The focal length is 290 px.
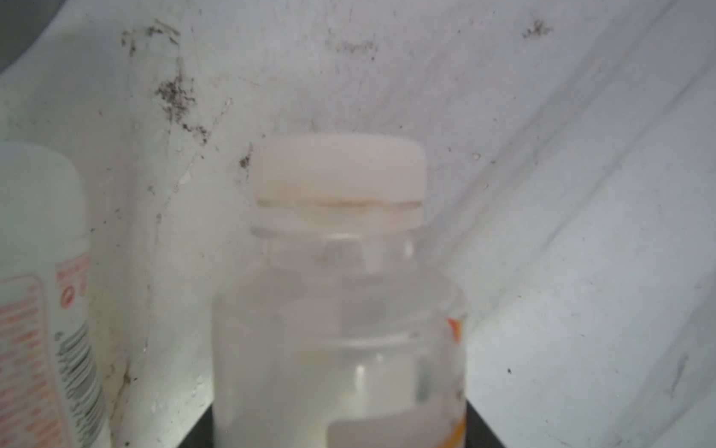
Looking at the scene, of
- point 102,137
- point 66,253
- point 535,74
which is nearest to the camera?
point 66,253

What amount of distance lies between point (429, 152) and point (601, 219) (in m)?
0.09

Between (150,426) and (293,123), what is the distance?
0.436ft

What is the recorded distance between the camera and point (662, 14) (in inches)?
5.53

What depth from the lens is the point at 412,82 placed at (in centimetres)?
12.4

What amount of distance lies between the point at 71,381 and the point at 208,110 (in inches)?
3.81

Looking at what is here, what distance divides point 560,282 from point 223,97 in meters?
0.17

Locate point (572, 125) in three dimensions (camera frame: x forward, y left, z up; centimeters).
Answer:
(13.6, -9.6, 4.1)

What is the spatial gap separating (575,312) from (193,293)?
0.17 metres

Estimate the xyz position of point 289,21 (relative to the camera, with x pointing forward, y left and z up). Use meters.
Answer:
(0.114, 0.029, 0.077)

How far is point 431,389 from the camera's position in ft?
0.21

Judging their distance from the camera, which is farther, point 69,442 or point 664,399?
point 664,399

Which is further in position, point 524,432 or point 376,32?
point 524,432

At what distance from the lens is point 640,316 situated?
5.80 inches

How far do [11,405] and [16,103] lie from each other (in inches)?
4.02

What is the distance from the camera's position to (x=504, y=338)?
0.14 m

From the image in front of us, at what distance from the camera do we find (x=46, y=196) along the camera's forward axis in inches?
2.96

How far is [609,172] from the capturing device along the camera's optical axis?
5.53 inches

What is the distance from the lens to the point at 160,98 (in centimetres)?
10.9

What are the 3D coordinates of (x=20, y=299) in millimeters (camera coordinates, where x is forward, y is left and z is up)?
(68, 87, -18)

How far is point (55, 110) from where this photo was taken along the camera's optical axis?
10.3 cm

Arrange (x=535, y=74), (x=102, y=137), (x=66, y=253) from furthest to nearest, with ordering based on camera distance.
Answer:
(x=535, y=74), (x=102, y=137), (x=66, y=253)

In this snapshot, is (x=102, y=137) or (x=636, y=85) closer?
(x=102, y=137)
